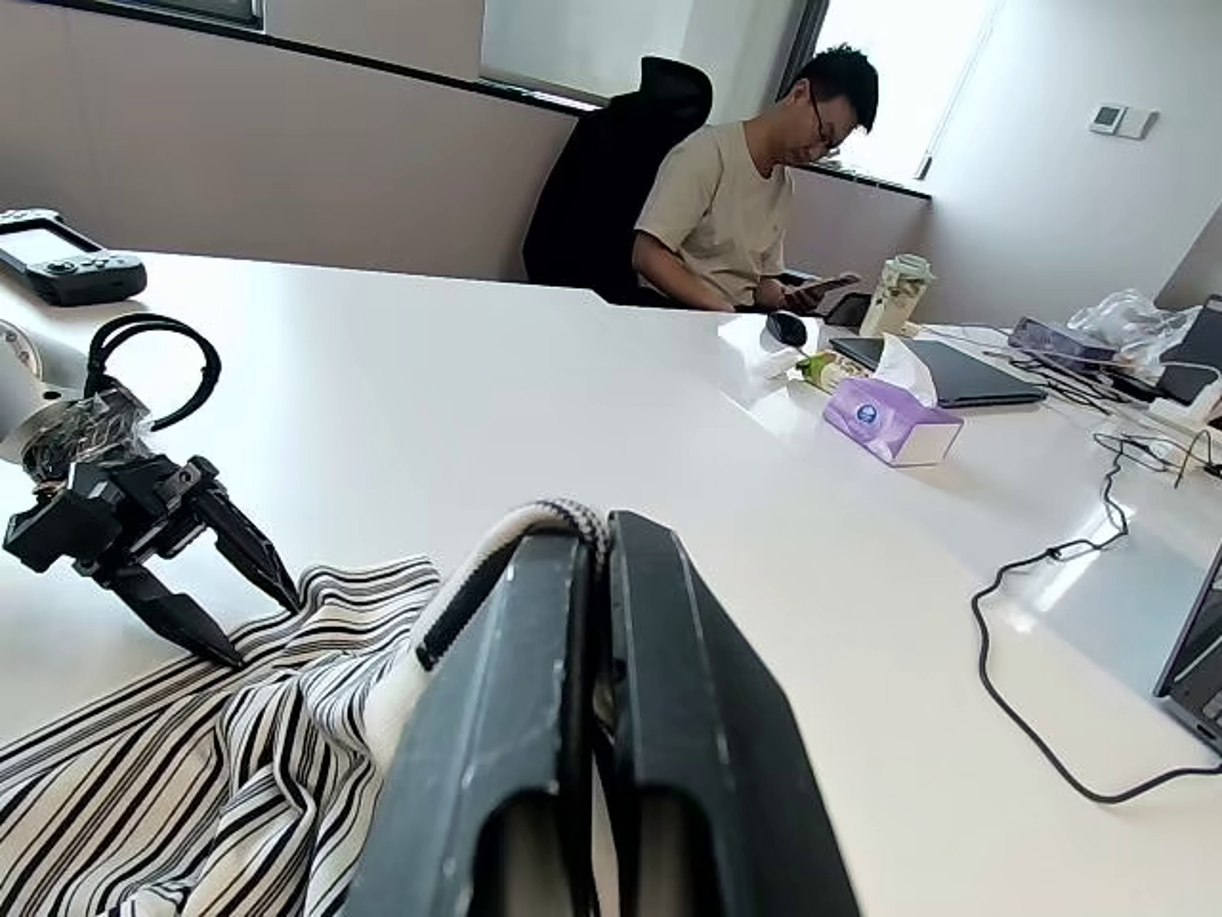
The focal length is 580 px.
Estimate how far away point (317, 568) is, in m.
0.360
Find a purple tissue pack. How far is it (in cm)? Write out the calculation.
Position in the image: (881, 415)
Edges: (832, 394), (946, 452)
Span in the image = sqrt((946 - 832)^2 + (452 - 394)^2) = 128 px
Real span: about 15.1 cm
Depth = focal length * real span / span in the image = 580 * 15.1 / 128 = 68.4 cm
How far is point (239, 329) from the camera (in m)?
0.613
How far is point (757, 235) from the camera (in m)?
1.395
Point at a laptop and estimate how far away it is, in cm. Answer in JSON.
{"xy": [1190, 686], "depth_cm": 45.2}
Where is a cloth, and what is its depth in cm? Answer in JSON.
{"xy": [205, 791], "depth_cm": 25.6}
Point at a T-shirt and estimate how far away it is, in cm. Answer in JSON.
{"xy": [715, 211], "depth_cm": 135.3}
